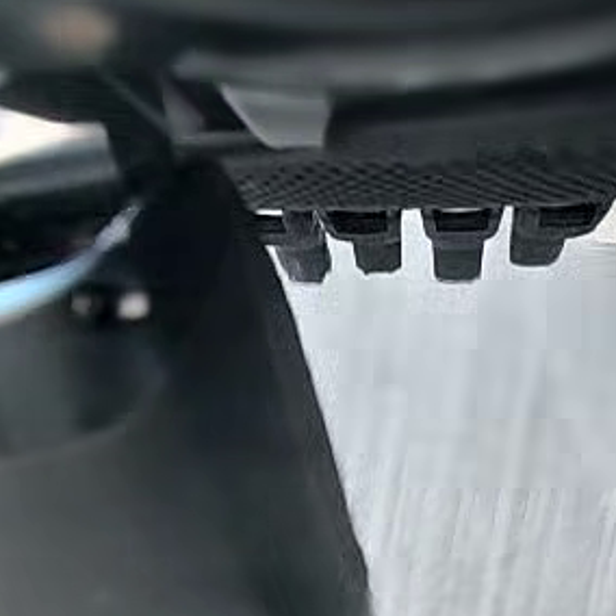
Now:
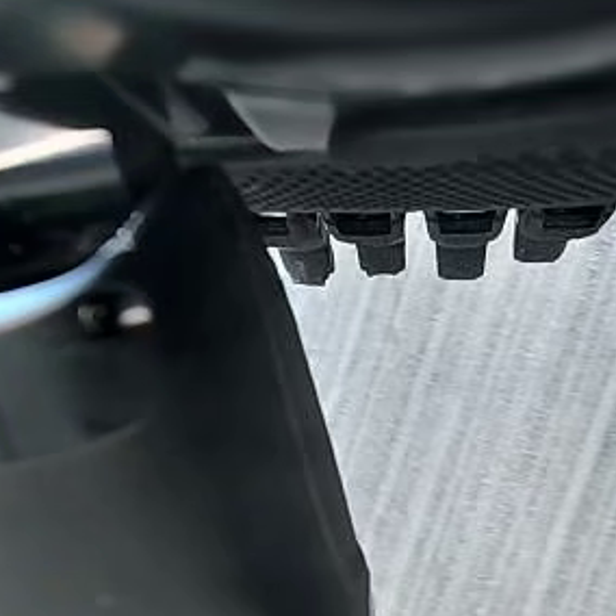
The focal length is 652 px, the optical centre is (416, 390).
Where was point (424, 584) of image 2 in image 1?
[395, 569]
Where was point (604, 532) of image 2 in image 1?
[548, 496]
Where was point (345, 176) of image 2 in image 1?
on the gripper
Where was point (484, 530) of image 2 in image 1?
[443, 510]
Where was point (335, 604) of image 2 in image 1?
on the gripper
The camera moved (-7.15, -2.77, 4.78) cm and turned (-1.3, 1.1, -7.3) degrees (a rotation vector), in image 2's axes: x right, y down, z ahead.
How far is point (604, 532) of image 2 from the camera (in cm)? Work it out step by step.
In image 1: (548, 496)
Lens distortion: small
With the camera's turn undone = (548, 496) rotated by (1.3, -1.1, 7.3) degrees = (521, 496)
Disparity in x = 521 − 604 = -83 px
Pixels from centre = 521 − 416 = 105 px
Depth = (focal length × move right − pixels from centre × move ahead) ÷ disparity = (652 × (-7.15) − 105 × 4.78) ÷ (-83) = (-4661.8 − 501.9) ÷ (-83) = -5163.7 ÷ (-83) = 62.2 cm
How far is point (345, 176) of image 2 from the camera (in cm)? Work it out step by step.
In image 1: it moves with the camera, so can't triangulate
Depth ≈ 7.5 cm
